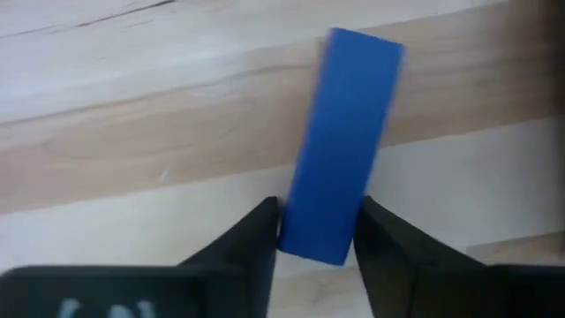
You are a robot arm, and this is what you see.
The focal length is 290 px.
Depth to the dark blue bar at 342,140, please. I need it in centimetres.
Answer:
The camera is 8.6 cm from the dark blue bar at 342,140.
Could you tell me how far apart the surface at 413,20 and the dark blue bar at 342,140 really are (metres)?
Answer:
Close to 0.049 m.
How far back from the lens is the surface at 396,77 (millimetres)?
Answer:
83 mm or so.
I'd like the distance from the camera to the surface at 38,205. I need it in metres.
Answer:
About 0.108 m from the camera.
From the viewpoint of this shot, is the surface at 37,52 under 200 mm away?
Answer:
Yep
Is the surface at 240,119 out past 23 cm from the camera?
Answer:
Nope
